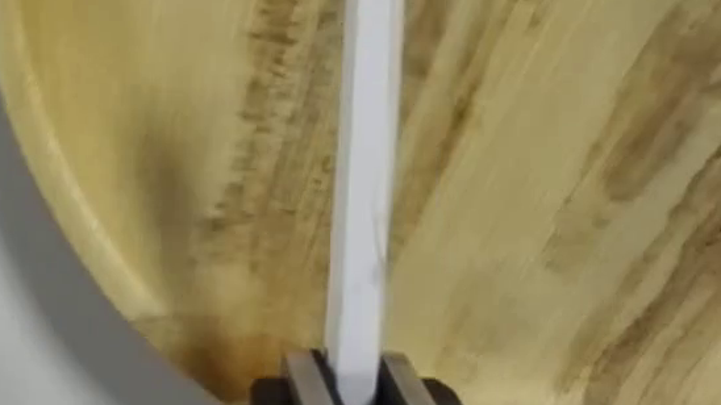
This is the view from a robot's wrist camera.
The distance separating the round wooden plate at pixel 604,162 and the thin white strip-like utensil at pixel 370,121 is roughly 98mm.
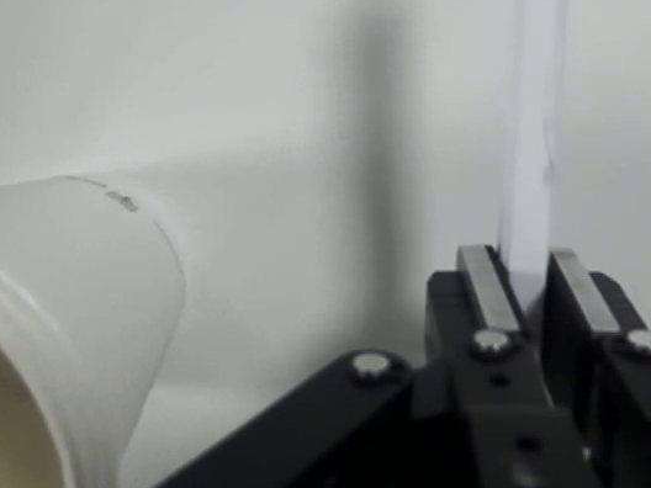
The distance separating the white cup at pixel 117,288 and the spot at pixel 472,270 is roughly 72mm.
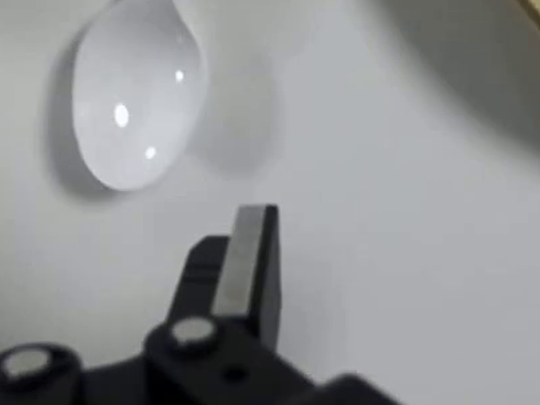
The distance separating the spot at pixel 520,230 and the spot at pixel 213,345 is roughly 229mm.
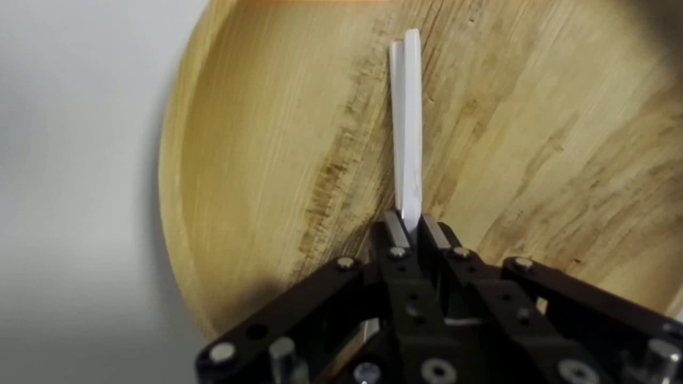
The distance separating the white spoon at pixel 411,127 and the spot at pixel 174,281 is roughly 145mm.
